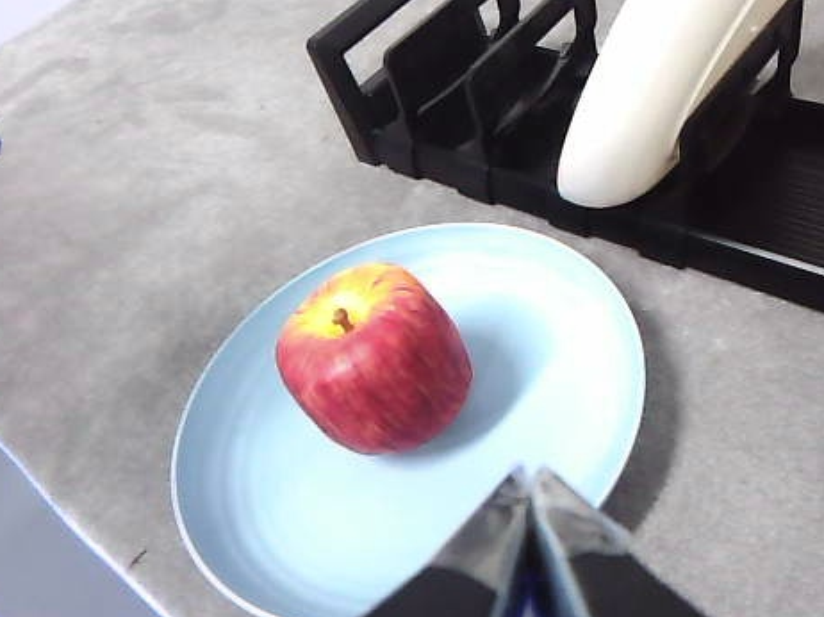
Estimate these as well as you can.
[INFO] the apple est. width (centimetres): 6.4
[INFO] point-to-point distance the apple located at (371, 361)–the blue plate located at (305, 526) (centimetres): 8.2
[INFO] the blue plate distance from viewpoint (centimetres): 32.5
